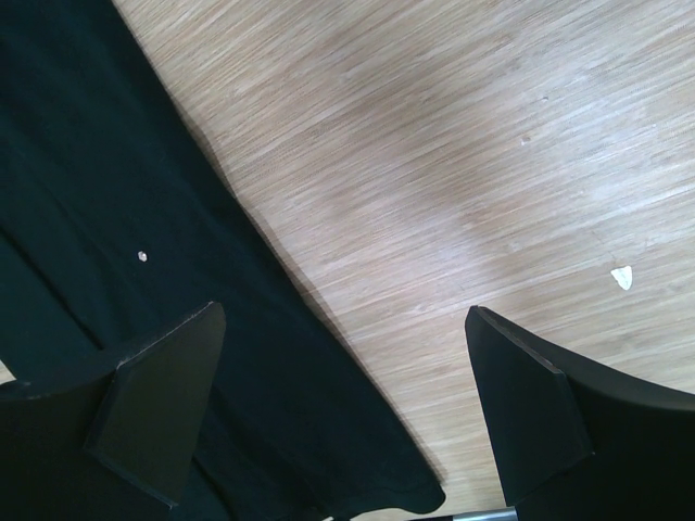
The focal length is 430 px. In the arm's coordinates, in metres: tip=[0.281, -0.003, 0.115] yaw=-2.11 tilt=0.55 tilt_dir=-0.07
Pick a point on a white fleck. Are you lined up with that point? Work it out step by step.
White fleck: pixel (622, 278)
Where the gripper would land: (392, 227)
Error right in the picture ≈ 0.122 m
Error up in the picture ≈ -0.018 m
Picture right, in the arm's axes = (cos(yaw), sin(yaw)) = (cos(-2.11), sin(-2.11)) = (-0.513, -0.858)
Picture up, in the arm's axes = (-sin(yaw), cos(yaw)) = (0.858, -0.513)
Move = error right × picture right + error up × picture up = 0.122 × (-0.513, -0.858) + (-0.018) × (0.858, -0.513) = (-0.078, -0.095) m
Goal = tip + move = (0.281, -0.003) + (-0.078, -0.095) = (0.203, -0.098) m
Distance to move = √((-0.078)² + (-0.095)²) = 0.123 m
Lined up (within 0.02 m)? 0.123 ≥ 0.02, so no
